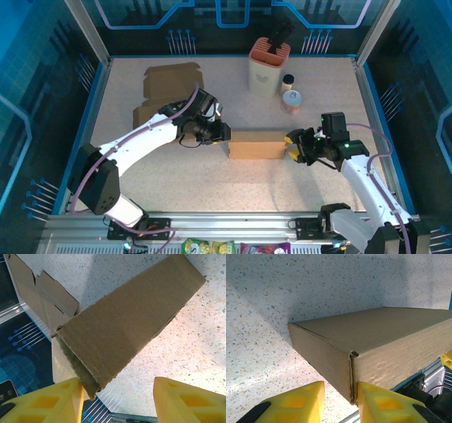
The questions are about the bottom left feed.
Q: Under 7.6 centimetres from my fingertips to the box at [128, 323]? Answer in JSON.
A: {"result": true}
